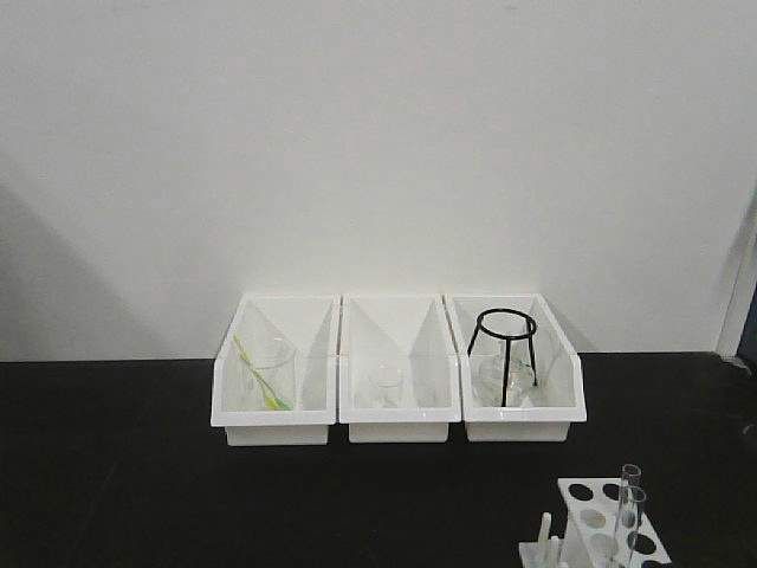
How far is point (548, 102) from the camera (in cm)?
80.6
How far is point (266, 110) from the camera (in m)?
0.80
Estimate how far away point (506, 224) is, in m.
0.87
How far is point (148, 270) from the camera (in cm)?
89.2
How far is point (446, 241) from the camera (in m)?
0.88
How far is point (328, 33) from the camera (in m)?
0.76
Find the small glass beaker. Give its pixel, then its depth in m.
(386, 382), 0.880 m
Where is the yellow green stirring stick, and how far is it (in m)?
(273, 402), 0.826 m
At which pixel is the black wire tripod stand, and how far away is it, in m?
(479, 327), 0.917 m
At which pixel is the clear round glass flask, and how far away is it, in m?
(519, 382), 0.885 m
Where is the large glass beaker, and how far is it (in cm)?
(264, 365), 93.2 cm
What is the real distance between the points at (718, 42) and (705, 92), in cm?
6.6
